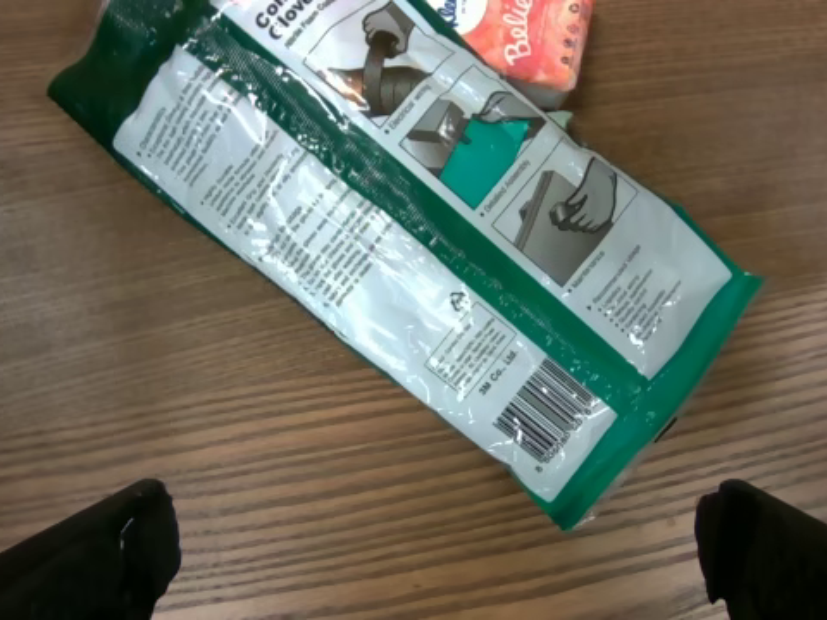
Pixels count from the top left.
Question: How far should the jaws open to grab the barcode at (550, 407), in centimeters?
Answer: Around 3.5 centimeters, I'd say.

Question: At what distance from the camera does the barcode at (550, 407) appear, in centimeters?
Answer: 23.2 centimeters, roughly.

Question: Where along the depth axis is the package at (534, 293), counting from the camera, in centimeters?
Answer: The depth is 22.5 centimeters.

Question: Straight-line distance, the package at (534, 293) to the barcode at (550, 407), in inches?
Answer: They're about 1.9 inches apart.

